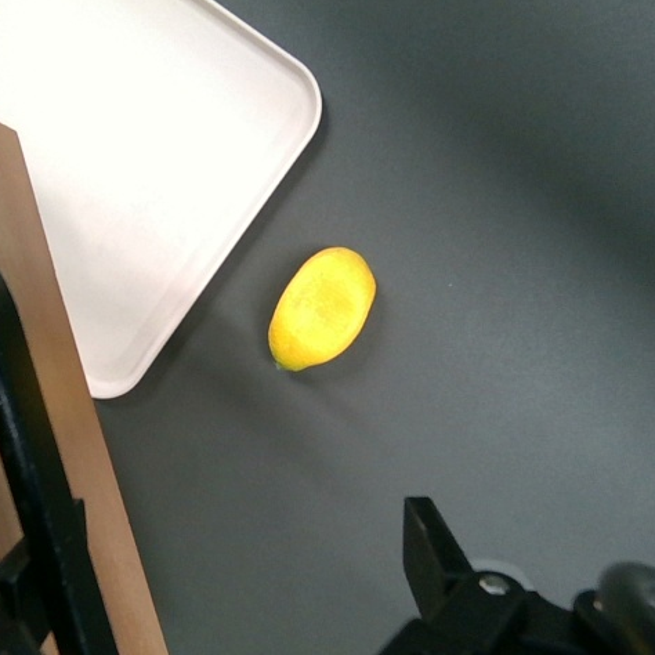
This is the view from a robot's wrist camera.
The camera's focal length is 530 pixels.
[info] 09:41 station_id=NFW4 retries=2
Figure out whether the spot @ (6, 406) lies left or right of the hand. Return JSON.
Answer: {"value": "left"}
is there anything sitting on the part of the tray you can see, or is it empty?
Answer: the visible part of the tray is empty.
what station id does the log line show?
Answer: the station id is NFW4.
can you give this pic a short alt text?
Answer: yellow lemon beside a white tray on a grey surface
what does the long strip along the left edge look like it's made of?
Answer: it looks like it's made of wood.
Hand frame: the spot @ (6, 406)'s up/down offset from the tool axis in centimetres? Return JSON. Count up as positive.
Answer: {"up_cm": 4.2}
